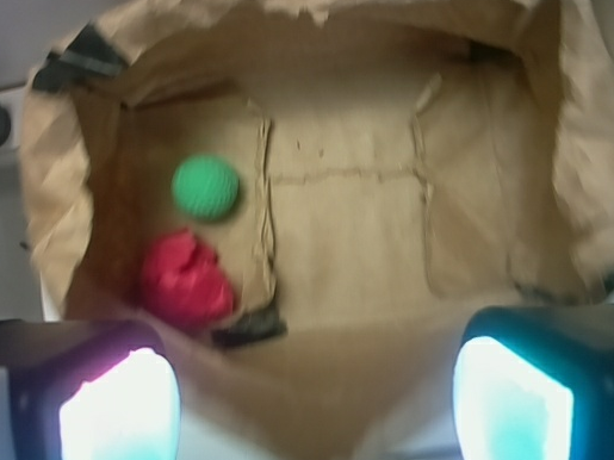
How wide is the green ball, so I know how far to open the claw in metres? approx. 0.040 meters
Measure the straight-line distance from the green ball at x=205, y=184 to the brown paper bag at x=420, y=130. (Unit: metres) approx. 0.142 meters
